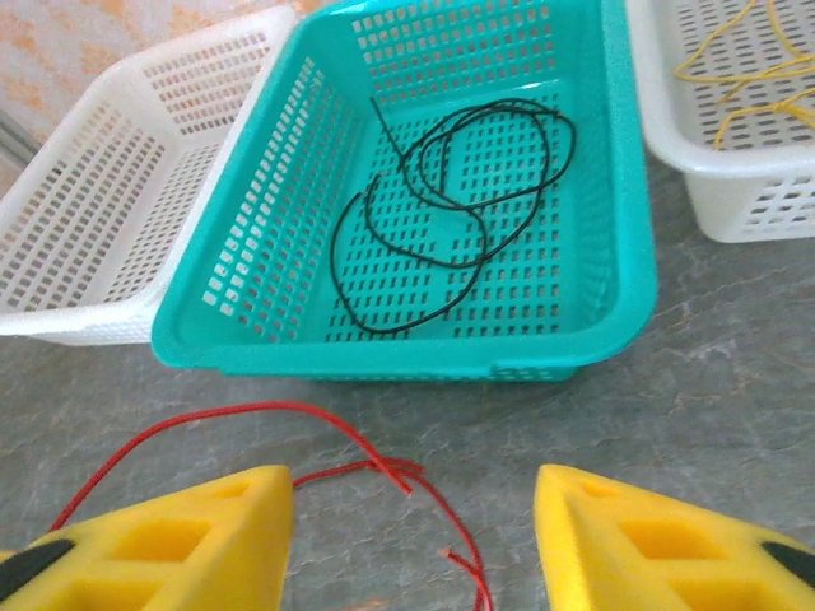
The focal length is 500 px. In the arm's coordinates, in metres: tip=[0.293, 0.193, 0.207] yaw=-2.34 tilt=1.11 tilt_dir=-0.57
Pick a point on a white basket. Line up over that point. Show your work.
White basket: pixel (751, 187)
Spot straight below the gripper: (560, 586)
Error right in the picture: about 0.124 m
Error up in the picture: about 0.152 m
Picture right, in the arm's axes = (cos(yaw), sin(yaw)) = (cos(-2.34), sin(-2.34)) = (-0.696, -0.718)
Picture up, in the arm's axes = (-sin(yaw), cos(yaw)) = (0.718, -0.696)
Move = error right * picture right + error up * picture up = 0.124 * (-0.696, -0.718) + 0.152 * (0.718, -0.696) = (0.023, -0.195) m
Goal = tip + move = (0.293, 0.193) + (0.023, -0.195) = (0.316, -0.002) m
Distance to move = sqrt(0.023^2 + (-0.195)^2) = 0.196 m
Lined up before moving (within 0.02 m)? 0.196 >= 0.02, so no
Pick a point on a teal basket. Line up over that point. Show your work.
Teal basket: pixel (250, 308)
Spot straight below the gripper: (560, 586)
Error right in the picture: about -0.169 m
Error up in the picture: about 0.163 m
Picture right, in the arm's axes = (cos(yaw), sin(yaw)) = (cos(-2.34), sin(-2.34)) = (-0.696, -0.718)
Picture up, in the arm's axes = (-sin(yaw), cos(yaw)) = (0.718, -0.696)
Move = error right * picture right + error up * picture up = -0.169 * (-0.696, -0.718) + 0.163 * (0.718, -0.696) = (0.235, 0.008) m
Goal = tip + move = (0.293, 0.193) + (0.235, 0.008) = (0.528, 0.201) m
Distance to move = sqrt(0.235^2 + 0.008^2) = 0.235 m
Lined up before moving (within 0.02 m)? 0.235 >= 0.02, so no
